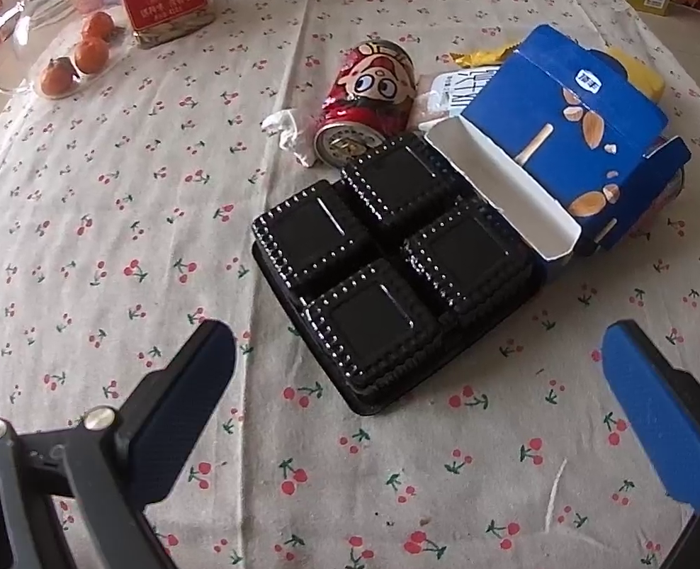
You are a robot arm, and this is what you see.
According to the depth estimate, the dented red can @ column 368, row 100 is 9.4 inches from the camera.
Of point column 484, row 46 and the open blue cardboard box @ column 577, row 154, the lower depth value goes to the open blue cardboard box @ column 577, row 154.
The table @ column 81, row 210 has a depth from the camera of 10.8 inches.
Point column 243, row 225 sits 10.1 inches from the camera.
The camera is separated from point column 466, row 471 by 7.4 inches.
